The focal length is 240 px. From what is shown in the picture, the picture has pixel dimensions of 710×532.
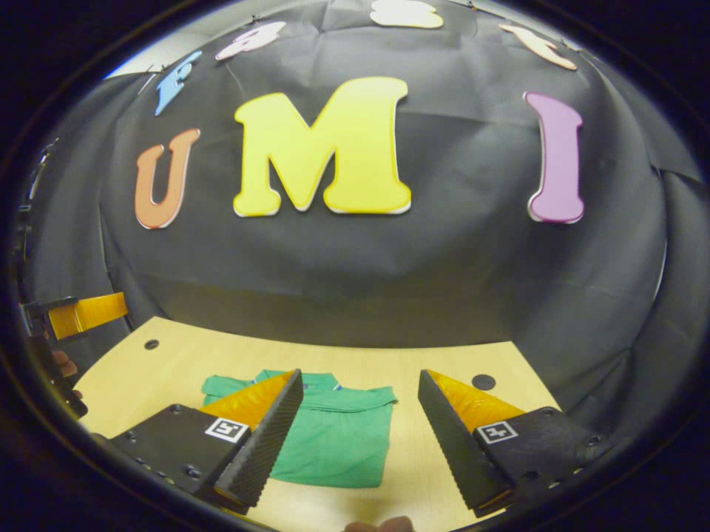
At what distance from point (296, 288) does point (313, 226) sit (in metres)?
0.146

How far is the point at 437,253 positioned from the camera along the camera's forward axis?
39.4cm

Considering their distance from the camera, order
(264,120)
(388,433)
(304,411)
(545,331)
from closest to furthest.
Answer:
(388,433) < (304,411) < (264,120) < (545,331)

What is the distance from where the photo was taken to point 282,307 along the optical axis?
0.489m

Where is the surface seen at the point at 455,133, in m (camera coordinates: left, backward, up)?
(-0.173, -0.321, 0.265)

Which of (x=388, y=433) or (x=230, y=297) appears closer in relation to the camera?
(x=388, y=433)

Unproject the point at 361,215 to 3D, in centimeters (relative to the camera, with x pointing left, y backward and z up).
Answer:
(-1.1, -39.7, 9.9)

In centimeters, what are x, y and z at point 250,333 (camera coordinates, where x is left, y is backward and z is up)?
(27.6, -55.1, -19.9)

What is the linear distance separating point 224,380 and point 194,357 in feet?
0.462

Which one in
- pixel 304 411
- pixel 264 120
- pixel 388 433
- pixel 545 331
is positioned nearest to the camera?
pixel 388 433

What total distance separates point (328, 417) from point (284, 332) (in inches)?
10.50

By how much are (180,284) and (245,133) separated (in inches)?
18.11

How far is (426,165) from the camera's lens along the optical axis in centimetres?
35.0

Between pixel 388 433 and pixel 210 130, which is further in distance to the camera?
pixel 210 130

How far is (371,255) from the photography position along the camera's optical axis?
0.415 metres

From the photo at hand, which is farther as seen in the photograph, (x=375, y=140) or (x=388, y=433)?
(x=375, y=140)

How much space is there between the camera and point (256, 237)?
44.2cm

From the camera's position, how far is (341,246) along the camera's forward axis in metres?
0.419

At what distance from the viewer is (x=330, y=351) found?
1.710 feet

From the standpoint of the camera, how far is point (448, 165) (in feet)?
1.121

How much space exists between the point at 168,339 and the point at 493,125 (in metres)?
0.976

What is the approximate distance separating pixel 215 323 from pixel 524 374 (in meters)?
0.794

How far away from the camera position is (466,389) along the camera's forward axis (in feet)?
0.334
